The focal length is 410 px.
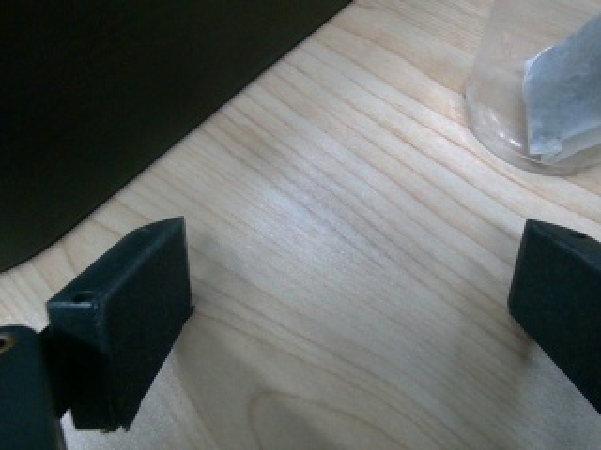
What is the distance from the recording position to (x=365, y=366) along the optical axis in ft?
0.309

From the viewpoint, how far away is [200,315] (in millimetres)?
101

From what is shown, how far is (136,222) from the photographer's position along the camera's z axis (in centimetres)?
11.3

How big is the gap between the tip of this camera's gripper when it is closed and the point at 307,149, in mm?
33

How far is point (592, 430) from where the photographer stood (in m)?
0.087

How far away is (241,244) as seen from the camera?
10.9 centimetres

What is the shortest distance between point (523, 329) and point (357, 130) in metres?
0.071

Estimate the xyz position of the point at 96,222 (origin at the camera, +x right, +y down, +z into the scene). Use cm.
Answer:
(-5.6, -0.1, 11.3)

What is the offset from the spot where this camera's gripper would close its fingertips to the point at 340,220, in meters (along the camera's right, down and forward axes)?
(0.000, -0.008, 0.000)

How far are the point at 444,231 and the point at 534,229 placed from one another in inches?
1.21

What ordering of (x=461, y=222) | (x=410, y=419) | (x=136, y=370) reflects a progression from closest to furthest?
(x=136, y=370), (x=410, y=419), (x=461, y=222)

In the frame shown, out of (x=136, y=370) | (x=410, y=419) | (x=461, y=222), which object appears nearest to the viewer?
(x=136, y=370)

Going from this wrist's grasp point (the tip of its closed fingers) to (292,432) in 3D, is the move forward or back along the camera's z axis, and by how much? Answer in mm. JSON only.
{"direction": "back", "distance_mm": 24}

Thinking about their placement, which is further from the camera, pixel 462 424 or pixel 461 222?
pixel 461 222

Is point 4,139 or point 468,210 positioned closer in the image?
point 4,139

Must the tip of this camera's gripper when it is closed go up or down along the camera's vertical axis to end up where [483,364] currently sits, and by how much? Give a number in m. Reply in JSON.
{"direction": "down", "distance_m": 0.026}

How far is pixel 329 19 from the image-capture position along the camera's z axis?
14.9 centimetres

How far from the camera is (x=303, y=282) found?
10.4 centimetres

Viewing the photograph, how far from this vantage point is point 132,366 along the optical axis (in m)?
0.067

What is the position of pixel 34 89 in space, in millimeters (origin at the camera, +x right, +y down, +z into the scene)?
(-52, -27, 80)

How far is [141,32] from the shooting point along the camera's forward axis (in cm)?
9.2

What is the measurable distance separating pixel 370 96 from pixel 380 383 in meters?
0.088

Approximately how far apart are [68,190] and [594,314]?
0.114 meters

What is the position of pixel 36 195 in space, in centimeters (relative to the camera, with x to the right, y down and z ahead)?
(-6.1, -0.7, 9.5)

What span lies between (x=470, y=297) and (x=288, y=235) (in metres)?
0.049

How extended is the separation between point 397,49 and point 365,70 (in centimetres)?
1.6

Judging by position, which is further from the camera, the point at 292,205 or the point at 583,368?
the point at 292,205
